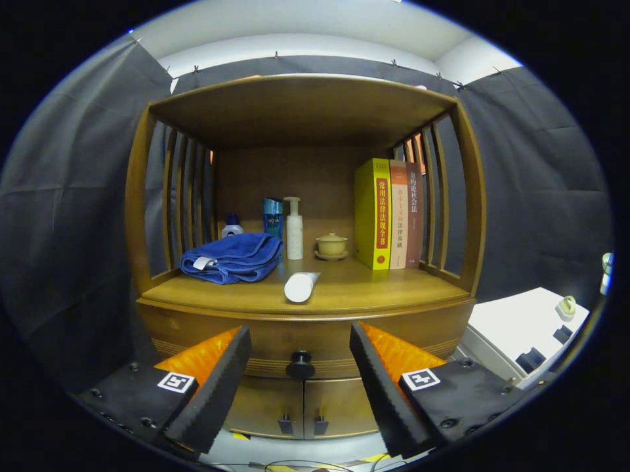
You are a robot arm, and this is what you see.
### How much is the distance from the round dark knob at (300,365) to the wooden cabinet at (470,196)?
15.0 in

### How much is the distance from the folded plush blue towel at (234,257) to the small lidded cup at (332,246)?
10.2 in

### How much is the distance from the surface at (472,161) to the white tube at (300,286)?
13.7 in

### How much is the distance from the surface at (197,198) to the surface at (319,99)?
15.3 in

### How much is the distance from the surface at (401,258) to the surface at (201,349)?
17.5 in

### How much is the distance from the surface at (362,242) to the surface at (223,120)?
18.1 in

